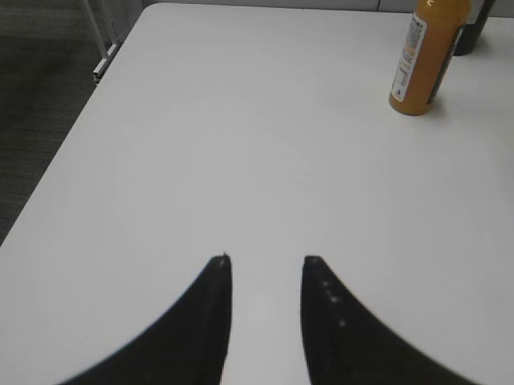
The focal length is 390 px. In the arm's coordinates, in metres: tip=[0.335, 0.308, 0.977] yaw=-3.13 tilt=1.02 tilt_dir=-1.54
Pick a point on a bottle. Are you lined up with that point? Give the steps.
Bottle: pixel (438, 22)
Going straight down, the gripper lands: below the image
Error right in the image ≈ 0.175 m
Error up in the image ≈ 0.332 m
Image right, in the arm's axes = (cos(yaw), sin(yaw)) = (cos(-3.13), sin(-3.13)) = (-1.000, -0.012)
Image up, in the arm's axes = (-sin(yaw), cos(yaw)) = (0.012, -1.000)
Move = error right × image right + error up × image up = 0.175 × (-1.000, -0.012) + 0.332 × (0.012, -1.000) = (-0.171, -0.334) m
Target = tip + move = (0.335, 0.308) + (-0.171, -0.334) = (0.164, -0.026) m
Length of the move = √((-0.171)² + (-0.334)²) = 0.375 m
Lined up (within 0.02 m)? 0.375 ≥ 0.02, so no
